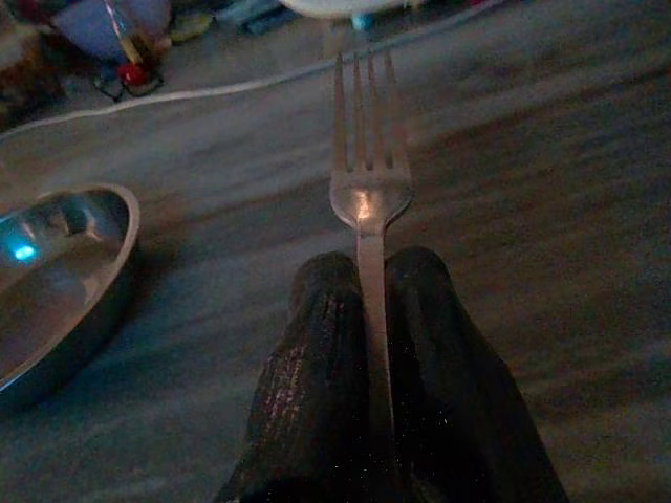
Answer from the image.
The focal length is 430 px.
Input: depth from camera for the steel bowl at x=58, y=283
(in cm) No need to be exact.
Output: 22
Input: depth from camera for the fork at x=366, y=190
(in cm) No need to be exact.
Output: 12
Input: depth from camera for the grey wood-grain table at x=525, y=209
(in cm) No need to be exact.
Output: 15
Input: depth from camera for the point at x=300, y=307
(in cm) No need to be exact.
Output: 8
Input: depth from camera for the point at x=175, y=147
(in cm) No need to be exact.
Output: 29
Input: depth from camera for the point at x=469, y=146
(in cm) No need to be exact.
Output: 19
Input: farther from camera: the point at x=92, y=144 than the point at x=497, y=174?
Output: yep
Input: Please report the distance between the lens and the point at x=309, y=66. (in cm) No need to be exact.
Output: 31
